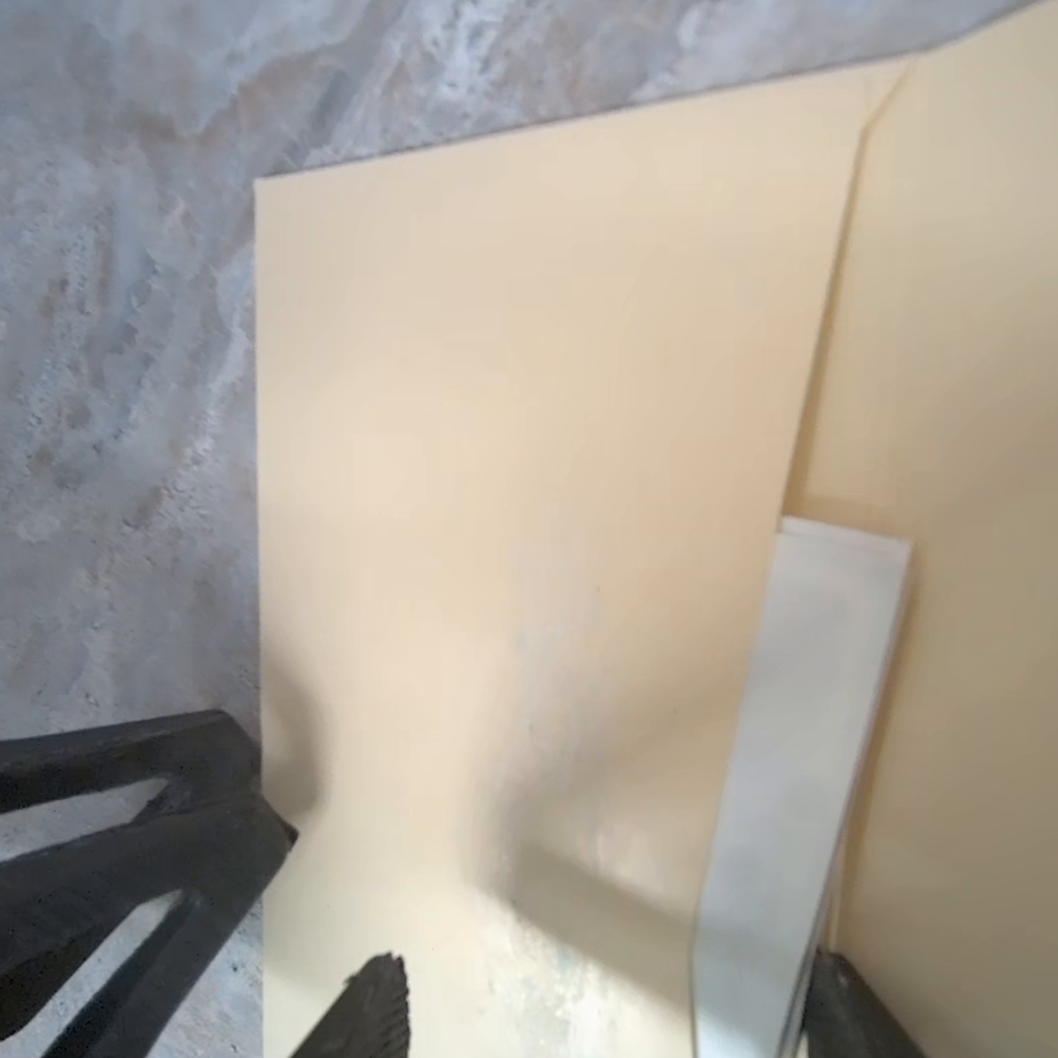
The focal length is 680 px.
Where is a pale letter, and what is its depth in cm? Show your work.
Pixel: (812, 740)
Endpoints: (713, 834), (840, 861)
Apparent span = √((840 − 713)² + (861 − 834)²) = 130 px
True span ≈ 1.7 cm
Depth = focal length × true span / apparent span = 680 × 1.7 / 130 = 8.9 cm
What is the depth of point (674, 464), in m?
0.098
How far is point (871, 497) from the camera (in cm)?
8.8
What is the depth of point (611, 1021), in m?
0.110
